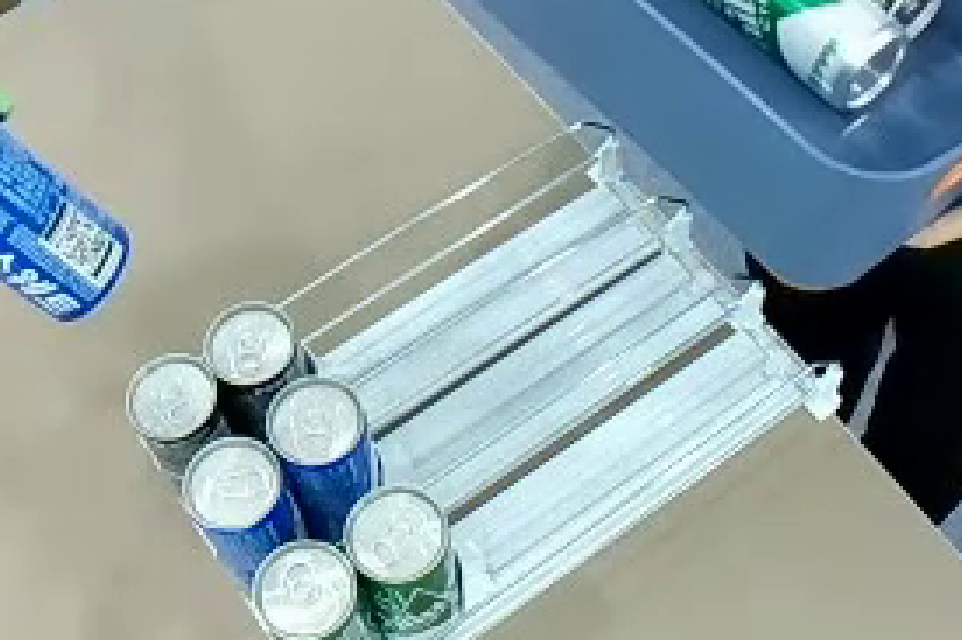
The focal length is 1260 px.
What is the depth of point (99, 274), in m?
0.520
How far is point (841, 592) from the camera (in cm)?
75.3
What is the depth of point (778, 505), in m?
0.779
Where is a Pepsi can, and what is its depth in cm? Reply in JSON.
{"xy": [15, 215], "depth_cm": 47.9}
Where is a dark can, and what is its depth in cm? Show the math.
Position in the image: (243, 505)
Edge pixels: (206, 446), (274, 548)
Span in the image = √((274 − 206)² + (548 − 446)²) = 123 px
True span ≈ 6.4 cm
Distance from the camera = focal length × true span / span in the image = 1260 × 6.4 / 123 = 65.6 cm
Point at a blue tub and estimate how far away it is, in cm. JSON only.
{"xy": [809, 183], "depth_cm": 50.1}
